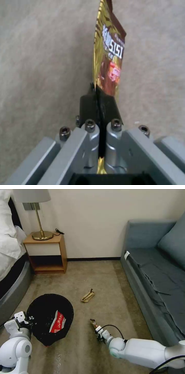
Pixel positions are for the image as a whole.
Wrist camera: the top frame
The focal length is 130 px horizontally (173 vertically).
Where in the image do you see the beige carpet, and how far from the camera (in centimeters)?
(11, 64), 18.1 centimeters

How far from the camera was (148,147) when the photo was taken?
0.070 metres

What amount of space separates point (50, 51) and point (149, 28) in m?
0.234

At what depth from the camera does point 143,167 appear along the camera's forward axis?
70 millimetres

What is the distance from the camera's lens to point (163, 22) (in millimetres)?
326

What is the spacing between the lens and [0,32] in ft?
0.623

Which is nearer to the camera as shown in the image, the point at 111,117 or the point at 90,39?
the point at 111,117

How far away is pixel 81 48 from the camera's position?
0.746 feet

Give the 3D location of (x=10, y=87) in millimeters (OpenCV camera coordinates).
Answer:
(-118, -6, 171)

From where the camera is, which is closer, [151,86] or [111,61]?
[111,61]

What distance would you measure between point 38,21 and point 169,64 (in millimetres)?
277

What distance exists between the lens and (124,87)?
0.756 ft

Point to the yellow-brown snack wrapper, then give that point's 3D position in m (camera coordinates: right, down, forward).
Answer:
(108, 62), at (0.021, -0.030, 0.164)

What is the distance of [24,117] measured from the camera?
0.541ft

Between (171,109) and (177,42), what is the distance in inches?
5.76

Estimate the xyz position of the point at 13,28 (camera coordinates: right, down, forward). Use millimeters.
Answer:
(-132, -81, 199)

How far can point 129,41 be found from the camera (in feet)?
0.886

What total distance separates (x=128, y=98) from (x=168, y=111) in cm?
8.3

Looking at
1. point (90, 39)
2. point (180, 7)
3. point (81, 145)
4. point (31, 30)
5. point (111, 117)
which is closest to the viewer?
point (81, 145)
